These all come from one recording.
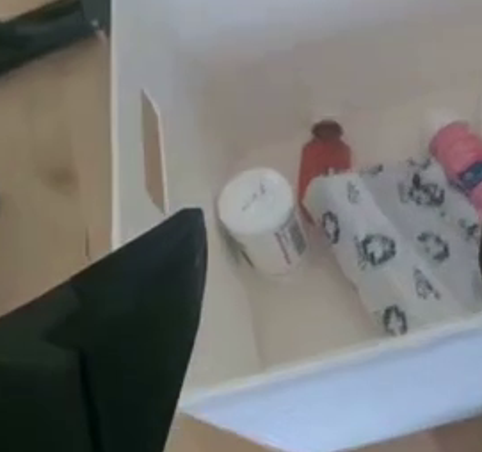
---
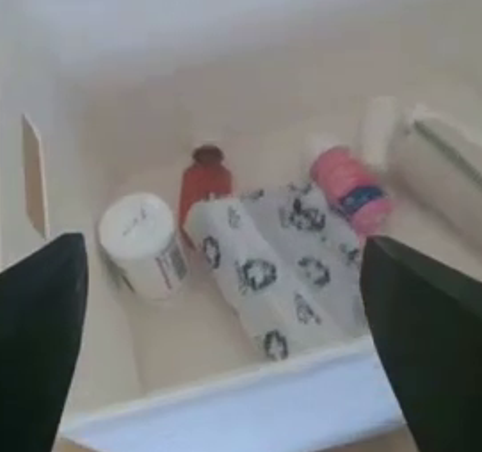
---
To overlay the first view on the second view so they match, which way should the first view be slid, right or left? left
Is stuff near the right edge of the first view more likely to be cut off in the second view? no
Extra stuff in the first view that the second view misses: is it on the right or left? left
